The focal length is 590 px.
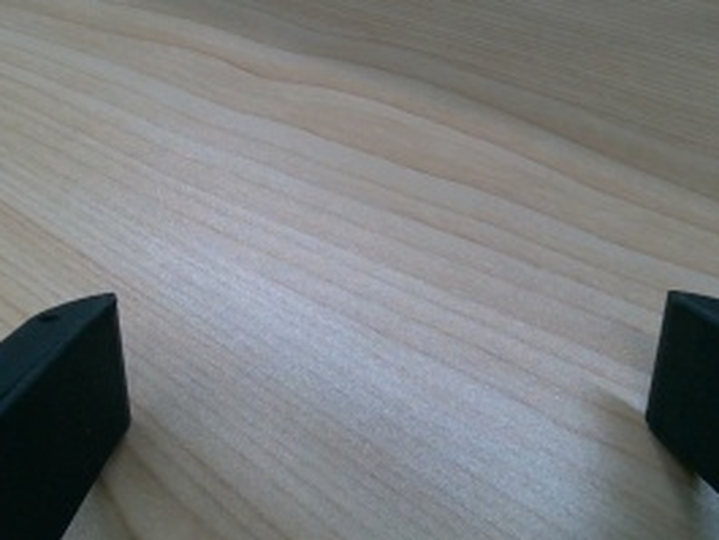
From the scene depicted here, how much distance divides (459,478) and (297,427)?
24 millimetres

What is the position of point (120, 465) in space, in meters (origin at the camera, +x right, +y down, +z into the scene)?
(-0.034, 0.028, 0.082)

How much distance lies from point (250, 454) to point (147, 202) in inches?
2.18

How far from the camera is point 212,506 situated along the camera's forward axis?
0.258ft

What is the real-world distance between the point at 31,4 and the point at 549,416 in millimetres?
165

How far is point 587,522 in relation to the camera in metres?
0.080

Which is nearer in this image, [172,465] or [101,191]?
[172,465]

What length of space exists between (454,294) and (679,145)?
66 millimetres

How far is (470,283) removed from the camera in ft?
0.341

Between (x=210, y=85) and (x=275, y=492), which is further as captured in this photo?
(x=210, y=85)

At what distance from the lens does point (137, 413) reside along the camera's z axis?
0.087m

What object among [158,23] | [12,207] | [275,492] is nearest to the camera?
[275,492]

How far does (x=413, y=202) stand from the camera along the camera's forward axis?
0.115m

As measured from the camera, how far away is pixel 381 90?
0.137 m

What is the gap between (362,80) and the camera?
0.139m

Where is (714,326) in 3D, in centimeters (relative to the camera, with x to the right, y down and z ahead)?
(4.2, 0.7, 7.2)

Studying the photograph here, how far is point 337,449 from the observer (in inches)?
3.33

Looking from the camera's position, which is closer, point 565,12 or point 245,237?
point 245,237

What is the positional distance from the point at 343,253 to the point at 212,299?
0.024 m

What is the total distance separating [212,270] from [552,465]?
63 millimetres

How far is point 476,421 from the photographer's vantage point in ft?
0.290

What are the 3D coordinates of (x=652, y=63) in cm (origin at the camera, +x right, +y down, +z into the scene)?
(7.2, -5.1, 14.8)

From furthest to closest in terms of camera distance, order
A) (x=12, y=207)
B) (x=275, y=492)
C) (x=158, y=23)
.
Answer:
(x=158, y=23), (x=12, y=207), (x=275, y=492)
